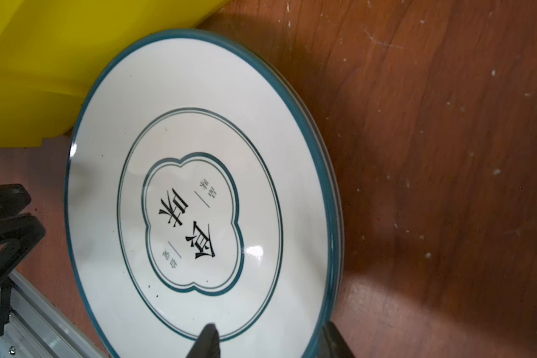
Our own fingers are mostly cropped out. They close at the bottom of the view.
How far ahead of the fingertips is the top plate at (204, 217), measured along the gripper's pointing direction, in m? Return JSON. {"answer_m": 0.08}
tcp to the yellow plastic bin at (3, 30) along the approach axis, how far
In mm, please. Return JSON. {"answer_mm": 71}
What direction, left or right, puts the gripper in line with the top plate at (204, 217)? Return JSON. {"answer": "left"}
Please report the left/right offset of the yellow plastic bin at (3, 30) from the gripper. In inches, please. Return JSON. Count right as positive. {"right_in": -4}
